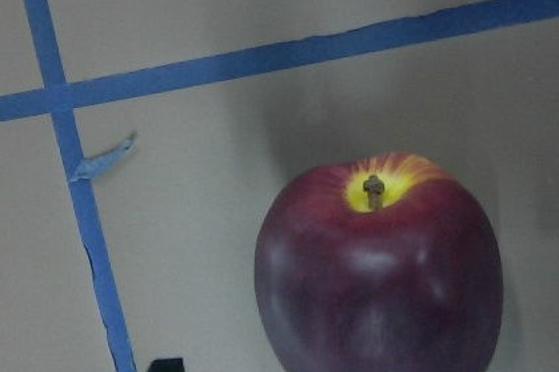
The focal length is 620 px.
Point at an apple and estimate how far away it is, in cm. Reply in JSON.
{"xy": [379, 275], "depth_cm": 17.1}
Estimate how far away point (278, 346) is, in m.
0.189
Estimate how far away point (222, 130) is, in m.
0.238
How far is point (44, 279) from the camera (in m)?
0.262
